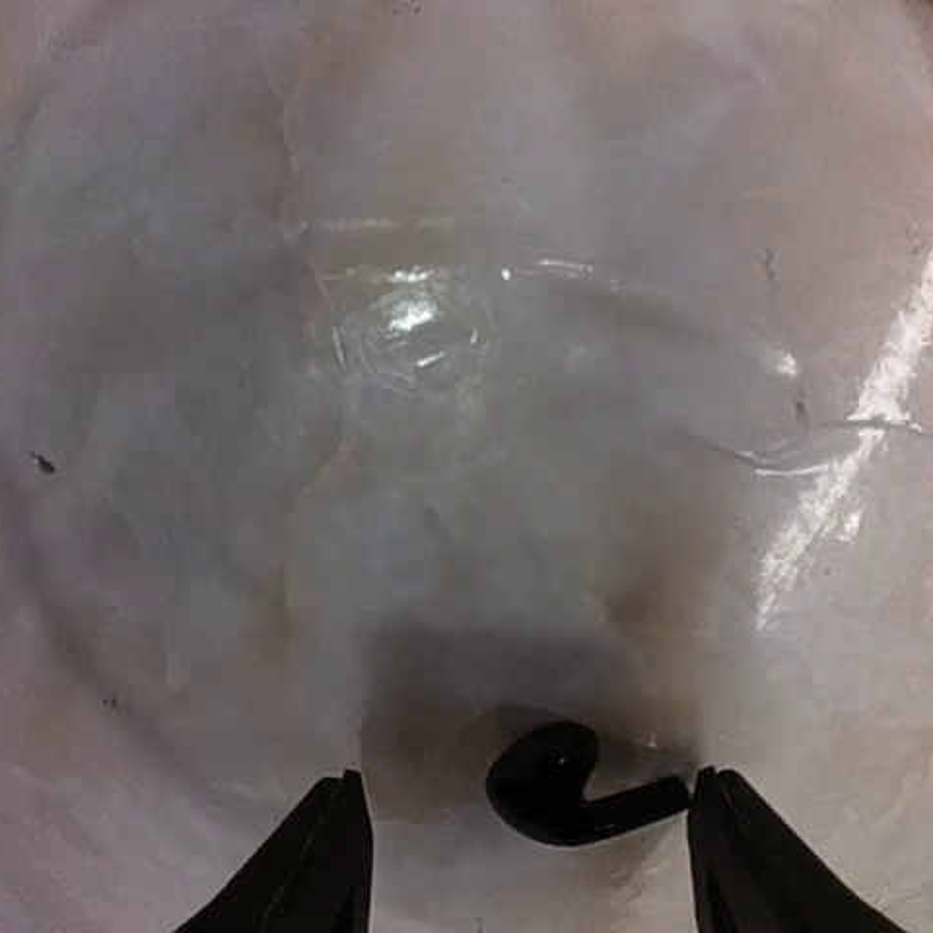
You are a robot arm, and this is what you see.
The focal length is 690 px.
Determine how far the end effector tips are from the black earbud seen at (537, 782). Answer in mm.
6 millimetres
